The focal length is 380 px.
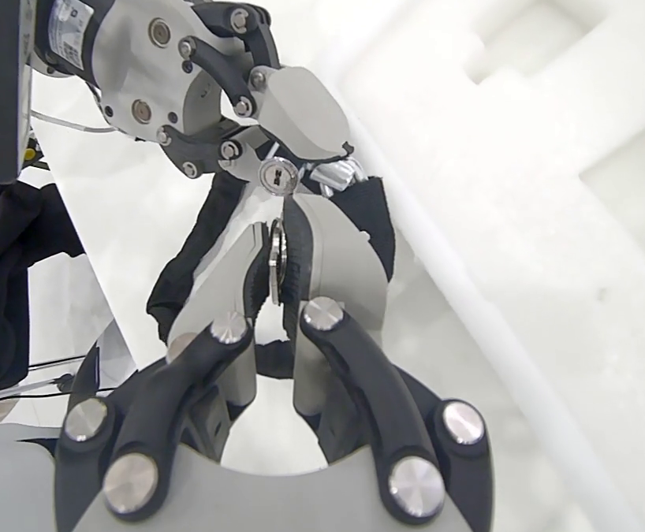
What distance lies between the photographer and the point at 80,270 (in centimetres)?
121.6

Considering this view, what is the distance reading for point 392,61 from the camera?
200 millimetres

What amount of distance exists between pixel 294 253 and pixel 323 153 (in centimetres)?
6.2

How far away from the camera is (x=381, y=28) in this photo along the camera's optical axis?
201 mm

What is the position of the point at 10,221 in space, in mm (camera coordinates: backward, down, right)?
(-503, -63, -461)

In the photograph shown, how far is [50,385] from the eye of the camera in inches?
43.65

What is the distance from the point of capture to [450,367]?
0.743 feet

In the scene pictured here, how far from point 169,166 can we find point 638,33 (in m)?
0.330

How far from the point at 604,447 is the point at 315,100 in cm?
18.9

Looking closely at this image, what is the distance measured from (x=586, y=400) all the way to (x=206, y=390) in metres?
0.165

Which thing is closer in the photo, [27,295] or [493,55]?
[493,55]

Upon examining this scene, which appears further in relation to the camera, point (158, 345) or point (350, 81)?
point (158, 345)

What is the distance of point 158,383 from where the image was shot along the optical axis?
7.4cm

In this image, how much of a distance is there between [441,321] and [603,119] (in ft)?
0.419

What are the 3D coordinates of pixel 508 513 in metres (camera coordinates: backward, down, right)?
(-0.215, 0.132, 0.099)

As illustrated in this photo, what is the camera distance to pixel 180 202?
32.2 cm

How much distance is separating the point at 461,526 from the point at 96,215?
422 millimetres

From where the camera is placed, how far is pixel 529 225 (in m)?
0.176

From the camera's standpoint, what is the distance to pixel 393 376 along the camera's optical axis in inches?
3.11

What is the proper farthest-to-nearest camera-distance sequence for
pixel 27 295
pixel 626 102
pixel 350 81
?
pixel 27 295, pixel 350 81, pixel 626 102

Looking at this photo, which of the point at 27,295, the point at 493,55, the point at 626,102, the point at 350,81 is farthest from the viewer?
the point at 27,295

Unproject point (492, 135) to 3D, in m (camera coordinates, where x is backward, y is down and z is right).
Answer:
(-0.181, -0.063, 0.081)
